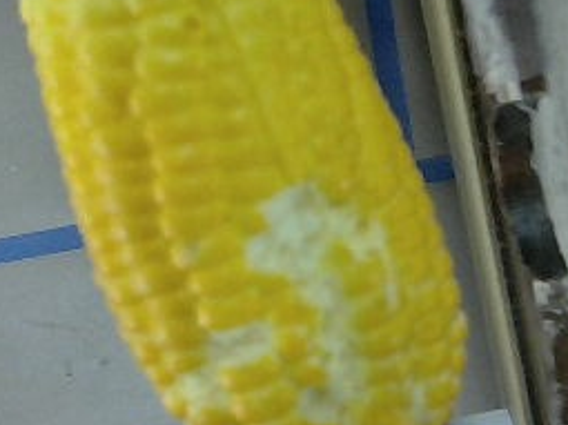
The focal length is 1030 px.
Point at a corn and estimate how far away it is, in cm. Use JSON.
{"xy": [239, 241], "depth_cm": 11.9}
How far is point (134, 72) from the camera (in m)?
0.12
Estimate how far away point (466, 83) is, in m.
0.23
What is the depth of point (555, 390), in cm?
22.9
